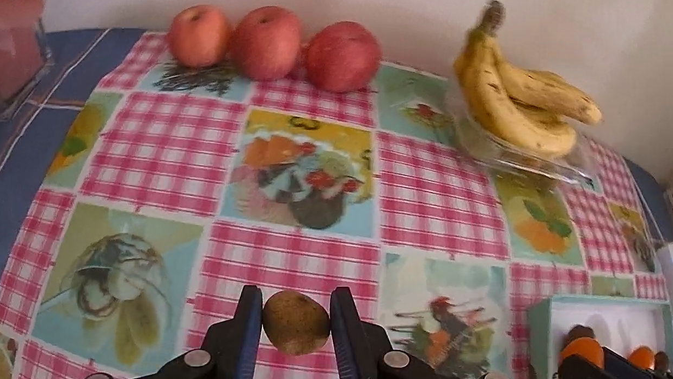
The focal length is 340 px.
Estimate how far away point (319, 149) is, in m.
0.283
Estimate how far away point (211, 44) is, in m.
0.306
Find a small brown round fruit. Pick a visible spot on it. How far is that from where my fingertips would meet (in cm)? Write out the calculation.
Where the fingertips would meet: at (291, 293), depth ~ 13.1 cm
Small brown round fruit: at (293, 321), depth ~ 11.6 cm
Forward = object depth - fingertip depth = 11.6 - 13.1 = -1.5 cm
Right of the fingertips ~ 0.1 cm
Down from the fingertips ~ 0.6 cm
Straight-line distance = sqrt(forward**2 + right**2 + down**2) = sqrt((-1.5)**2 + 0.1**2 + 0.6**2) = 1.6 cm
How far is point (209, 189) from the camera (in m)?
0.252
